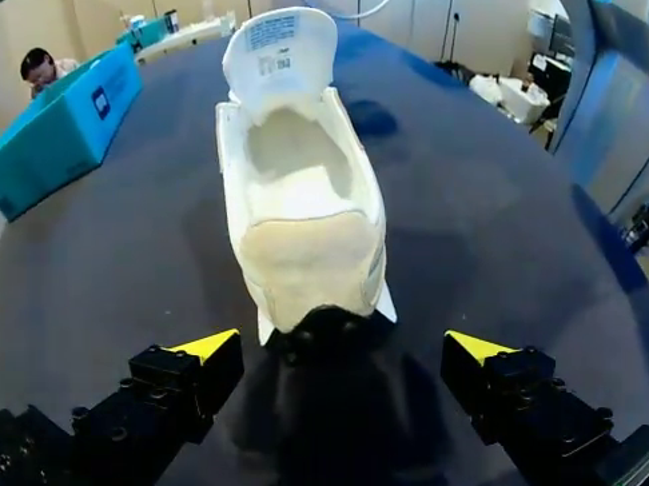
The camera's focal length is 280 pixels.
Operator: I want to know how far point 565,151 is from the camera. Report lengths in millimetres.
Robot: About 495 mm.
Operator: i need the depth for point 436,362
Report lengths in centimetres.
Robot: About 17.1 cm.
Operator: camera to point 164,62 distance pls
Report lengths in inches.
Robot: About 24.7 in.
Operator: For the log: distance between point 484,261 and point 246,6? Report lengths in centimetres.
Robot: About 226.0 cm.
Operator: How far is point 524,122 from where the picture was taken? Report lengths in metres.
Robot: About 1.679 m.
